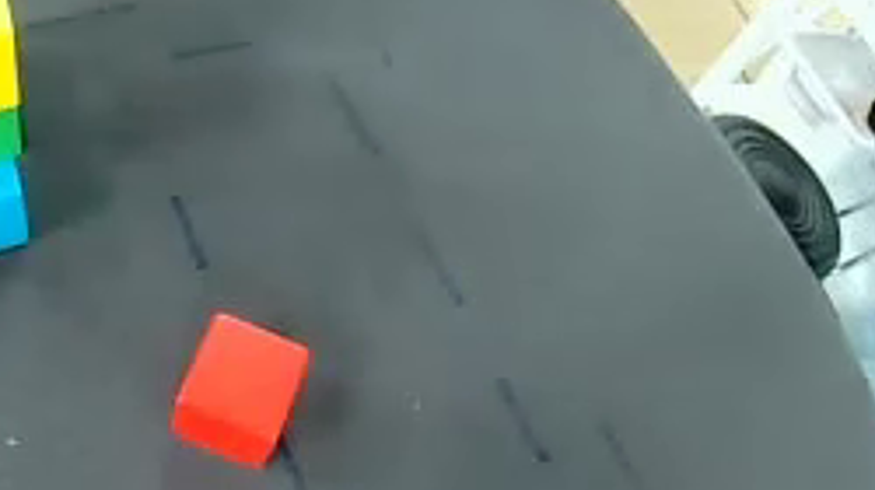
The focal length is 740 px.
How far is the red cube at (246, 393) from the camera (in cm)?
20.4
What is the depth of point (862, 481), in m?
0.30
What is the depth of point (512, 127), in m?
0.32
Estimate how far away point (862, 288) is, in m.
1.01
